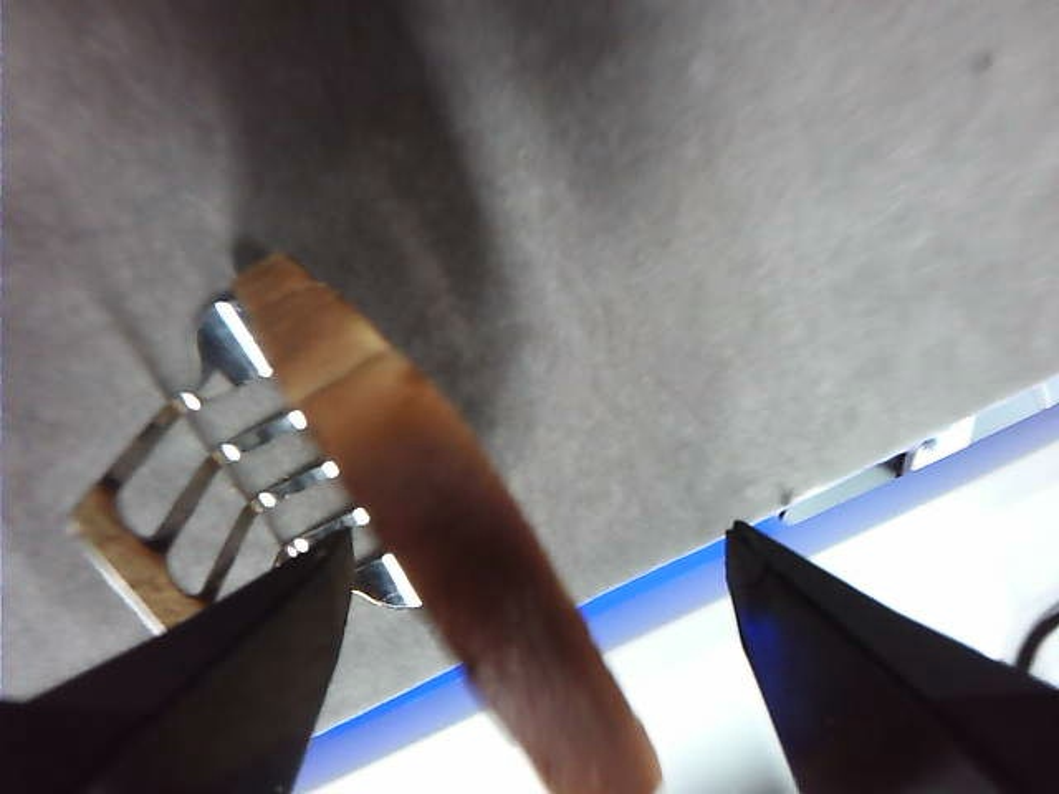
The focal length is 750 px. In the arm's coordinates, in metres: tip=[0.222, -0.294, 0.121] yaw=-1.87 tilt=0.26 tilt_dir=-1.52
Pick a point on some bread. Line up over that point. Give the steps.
Bread: at (447, 498)
Going straight down, the gripper lands at: (541, 549)
Error right in the image ≈ -0.018 m
Error up in the image ≈ 0.020 m
Image right, in the arm's axes = (cos(yaw), sin(yaw)) = (cos(-1.87), sin(-1.87)) = (-0.295, -0.956)
Image up, in the arm's axes = (-sin(yaw), cos(yaw)) = (0.956, -0.295)
Move = error right * image right + error up * image up = -0.018 * (-0.295, -0.956) + 0.020 * (0.956, -0.295) = (0.024, 0.011) m
Goal = tip + move = (0.222, -0.294) + (0.024, 0.011) = (0.246, -0.283) m
Length of the move = sqrt(0.024^2 + 0.011^2) = 0.026 m
Lined up before moving (within 0.02 m)? 0.026 >= 0.02, so no
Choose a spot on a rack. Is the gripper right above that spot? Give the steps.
Rack: at (199, 498)
Going straight down, the gripper lands at: (541, 549)
Error right in the image ≈ -0.078 m
Error up in the image ≈ -0.026 m (measured parallel to the ground, though from here the point appears above the landing spot)
Image right, in the arm's axes = (cos(yaw), sin(yaw)) = (cos(-1.87), sin(-1.87)) = (-0.295, -0.956)
Image up, in the arm's axes = (-sin(yaw), cos(yaw)) = (0.956, -0.295)
Move = error right * image right + error up * image up = -0.078 * (-0.295, -0.956) + (-0.026) * (0.956, -0.295) = (-0.002, 0.082) m
Goal = tip + move = (0.222, -0.294) + (-0.002, 0.082) = (0.220, -0.212) m
Length of the move = sqrt((-0.002)^2 + 0.082^2) = 0.082 m
Lined up (within 0.02 m)? 0.082 >= 0.02, so no
